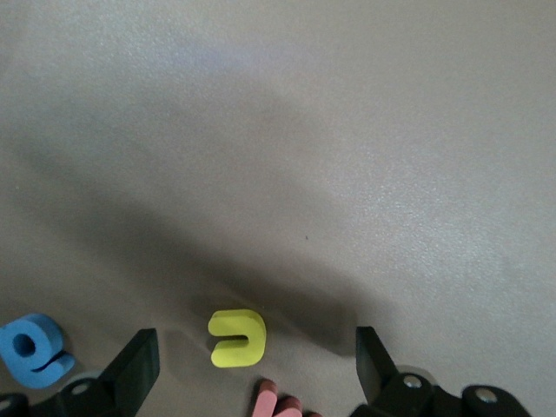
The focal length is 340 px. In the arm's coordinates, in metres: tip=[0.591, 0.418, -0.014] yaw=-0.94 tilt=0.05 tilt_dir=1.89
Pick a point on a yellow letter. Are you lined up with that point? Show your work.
Yellow letter: at (254, 335)
Where the gripper would land: (257, 332)
Error right in the image ≈ 0.001 m
Error up in the image ≈ 0.007 m
Image right, in the arm's axes = (cos(yaw), sin(yaw)) = (cos(-0.94), sin(-0.94)) = (0.590, -0.808)
Image up, in the arm's axes = (-sin(yaw), cos(yaw)) = (0.808, 0.590)
Move = error right × image right + error up × image up = 0.001 × (0.590, -0.808) + 0.007 × (0.808, 0.590) = (0.006, 0.003) m
New position = tip + move = (0.591, 0.418) + (0.006, 0.003) = (0.597, 0.421) m
Length of the move = √(0.006² + 0.003²) = 0.007 m
Lined up (within 0.02 m)? 0.007 < 0.02, so yes
